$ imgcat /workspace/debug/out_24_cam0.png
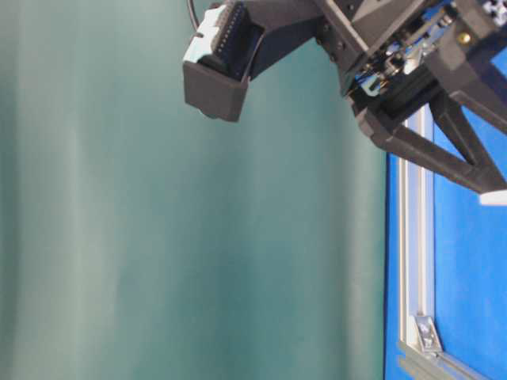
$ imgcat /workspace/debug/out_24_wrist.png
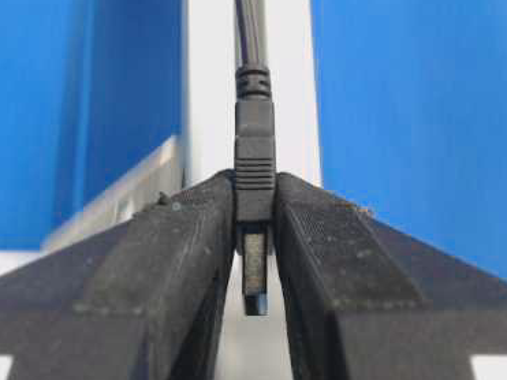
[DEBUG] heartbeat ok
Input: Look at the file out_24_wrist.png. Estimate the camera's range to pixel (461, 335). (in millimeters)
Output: Depth: 72 mm.
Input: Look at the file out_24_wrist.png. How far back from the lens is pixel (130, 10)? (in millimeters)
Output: It's roughly 233 mm from the lens.
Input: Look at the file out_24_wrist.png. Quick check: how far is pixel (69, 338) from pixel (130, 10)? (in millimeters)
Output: Estimated: 174 mm.
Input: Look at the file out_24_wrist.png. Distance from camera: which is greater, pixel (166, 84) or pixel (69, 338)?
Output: I'd go with pixel (166, 84).
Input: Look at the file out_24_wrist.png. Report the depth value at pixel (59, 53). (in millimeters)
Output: Roughly 224 mm.
